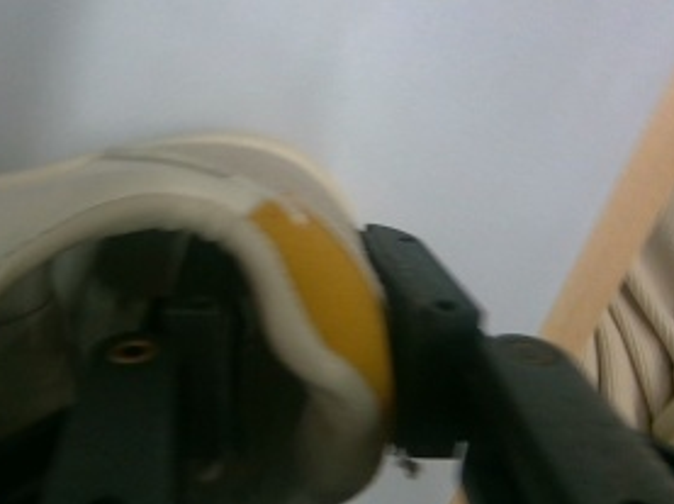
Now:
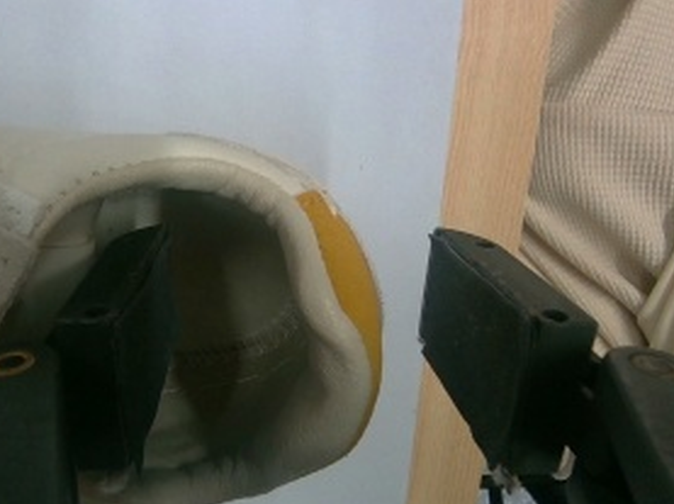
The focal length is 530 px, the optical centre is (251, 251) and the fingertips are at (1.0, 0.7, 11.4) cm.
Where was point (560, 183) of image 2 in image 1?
[662, 220]
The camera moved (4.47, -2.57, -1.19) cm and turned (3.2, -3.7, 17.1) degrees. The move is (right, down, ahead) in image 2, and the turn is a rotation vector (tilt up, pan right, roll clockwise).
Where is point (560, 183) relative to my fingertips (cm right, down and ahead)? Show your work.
Same point in image 1: (662, 220)
Lens distortion: small
With the camera's turn undone = (662, 220) rotated by (-3.2, 3.7, -17.1) degrees = (691, 118)
Disparity in x = 691 - 560 = 131 px
Pixels from centre = 691 - 251 = 440 px
Depth = (focal length * move right - pixels from centre * move ahead) / disparity = (530 * 4.47 - 440 * (-1.19)) / 131 = (2369.1 - (-523.6)) / 131 = 2892.7 / 131 = 22.1 cm
Right of the camera = (x - centre x) * depth / focal length = (560 - 251) * 22.1 / 530 = 12.9 cm
Down from the camera = (y - centre y) * depth / focal length = (183 - 251) * 22.1 / 530 = -2.8 cm
From the fingertips = (right, down, depth) - fingertips = (12.9, -2.8, 22.1) - (1.0, 0.7, 11.4) = (11.9, -3.5, 10.7) cm
Between the fingers? no
